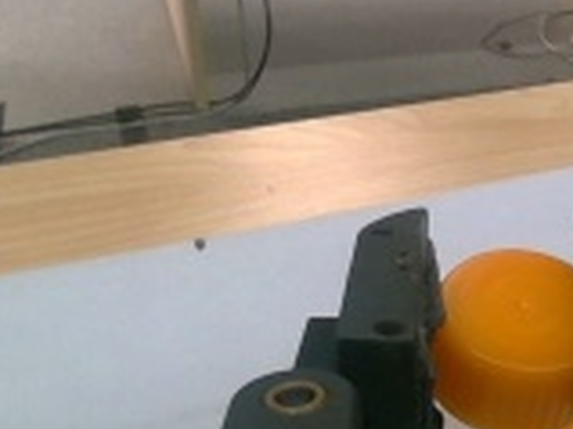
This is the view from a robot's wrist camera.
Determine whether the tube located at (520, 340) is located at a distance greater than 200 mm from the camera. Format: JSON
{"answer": false}
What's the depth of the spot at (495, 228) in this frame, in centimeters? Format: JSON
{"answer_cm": 32.8}
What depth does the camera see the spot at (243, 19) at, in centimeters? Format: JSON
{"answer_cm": 185.1}
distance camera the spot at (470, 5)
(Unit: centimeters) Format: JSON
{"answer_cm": 202.2}
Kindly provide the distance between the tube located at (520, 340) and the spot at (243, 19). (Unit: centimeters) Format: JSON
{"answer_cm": 182.1}
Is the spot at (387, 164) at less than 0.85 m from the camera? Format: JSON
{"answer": true}
